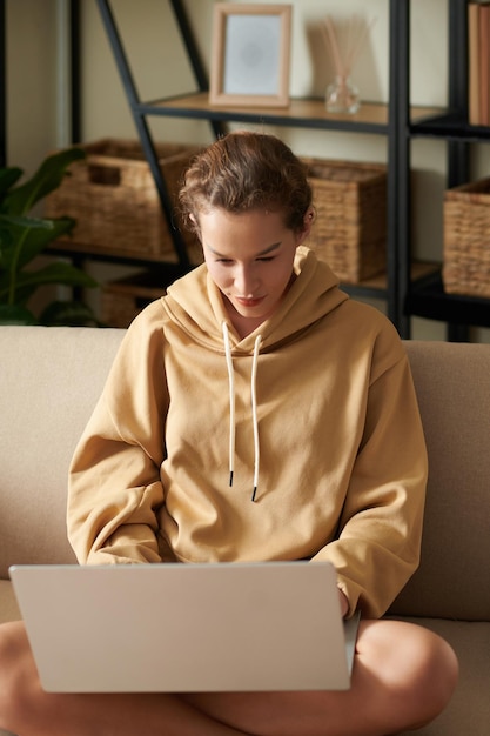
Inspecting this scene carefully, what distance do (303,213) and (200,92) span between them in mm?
1919

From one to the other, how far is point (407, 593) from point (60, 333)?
721 millimetres

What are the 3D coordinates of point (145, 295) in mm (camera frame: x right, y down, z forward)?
(-289, -209, 3621)

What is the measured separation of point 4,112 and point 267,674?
2.40m

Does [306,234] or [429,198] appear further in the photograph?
[429,198]

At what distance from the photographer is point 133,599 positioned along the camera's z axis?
4.73 ft

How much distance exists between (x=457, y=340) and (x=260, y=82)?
86 cm

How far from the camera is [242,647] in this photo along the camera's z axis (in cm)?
147

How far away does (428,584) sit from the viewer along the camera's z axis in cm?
192

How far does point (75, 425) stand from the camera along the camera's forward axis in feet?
6.73

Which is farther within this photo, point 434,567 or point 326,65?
point 326,65

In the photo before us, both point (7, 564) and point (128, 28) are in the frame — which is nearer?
point (7, 564)

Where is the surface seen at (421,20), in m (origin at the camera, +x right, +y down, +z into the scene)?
(0.46, -0.90, 3.26)

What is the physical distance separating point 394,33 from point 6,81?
1275 mm

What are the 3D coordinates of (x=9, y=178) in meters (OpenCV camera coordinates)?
(-0.60, -0.49, 3.22)

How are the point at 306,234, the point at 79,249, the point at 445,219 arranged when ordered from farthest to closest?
1. the point at 79,249
2. the point at 445,219
3. the point at 306,234

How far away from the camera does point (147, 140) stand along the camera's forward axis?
11.1 feet

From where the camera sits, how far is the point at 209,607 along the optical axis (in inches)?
56.1

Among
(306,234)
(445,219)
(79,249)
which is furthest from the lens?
(79,249)

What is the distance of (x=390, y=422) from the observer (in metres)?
1.83

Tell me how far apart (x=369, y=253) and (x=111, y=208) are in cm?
79

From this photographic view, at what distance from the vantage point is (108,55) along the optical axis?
12.6 ft

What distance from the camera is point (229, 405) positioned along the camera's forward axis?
186 centimetres
